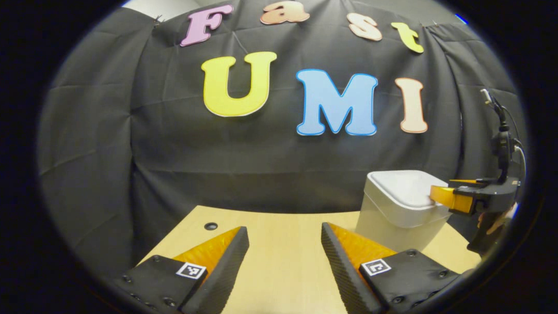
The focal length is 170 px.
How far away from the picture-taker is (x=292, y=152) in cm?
74.4

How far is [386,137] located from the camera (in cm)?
72.4

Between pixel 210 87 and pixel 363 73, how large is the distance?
76.7 cm

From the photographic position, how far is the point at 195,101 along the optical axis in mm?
692

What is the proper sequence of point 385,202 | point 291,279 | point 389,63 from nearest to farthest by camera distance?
point 385,202 → point 291,279 → point 389,63

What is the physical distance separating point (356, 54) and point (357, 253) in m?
0.944

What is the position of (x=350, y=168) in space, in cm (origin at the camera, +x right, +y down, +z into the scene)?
(35.3, 6.6, 75.9)

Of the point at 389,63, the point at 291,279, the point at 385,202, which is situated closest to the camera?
the point at 385,202

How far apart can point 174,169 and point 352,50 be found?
46.74 inches

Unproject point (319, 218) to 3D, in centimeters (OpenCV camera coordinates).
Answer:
(18.5, 32.0, 69.1)

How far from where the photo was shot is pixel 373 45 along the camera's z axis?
2.010ft

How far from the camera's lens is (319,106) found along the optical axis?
2.303ft

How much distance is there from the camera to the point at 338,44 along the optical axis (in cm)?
62.7

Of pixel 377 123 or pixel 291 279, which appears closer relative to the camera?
pixel 291 279

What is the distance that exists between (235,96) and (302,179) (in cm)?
54.4

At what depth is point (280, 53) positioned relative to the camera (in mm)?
648

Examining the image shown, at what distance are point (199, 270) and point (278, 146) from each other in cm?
69.0

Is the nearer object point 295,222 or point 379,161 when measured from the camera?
point 295,222

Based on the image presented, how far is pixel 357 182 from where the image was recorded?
2.537 ft

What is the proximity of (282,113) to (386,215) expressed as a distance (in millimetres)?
599

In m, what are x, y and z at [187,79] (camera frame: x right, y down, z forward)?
(-0.470, -0.446, 0.668)

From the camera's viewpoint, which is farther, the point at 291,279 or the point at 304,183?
the point at 304,183

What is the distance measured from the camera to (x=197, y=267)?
65 mm
